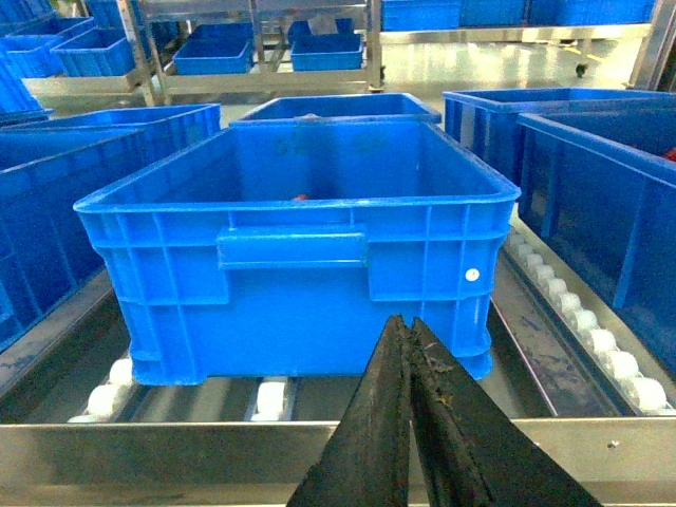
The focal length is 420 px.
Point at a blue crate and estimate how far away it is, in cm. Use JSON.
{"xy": [240, 279], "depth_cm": 31.1}
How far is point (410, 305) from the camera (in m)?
0.321
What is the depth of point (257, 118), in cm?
83.3
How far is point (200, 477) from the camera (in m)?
0.319
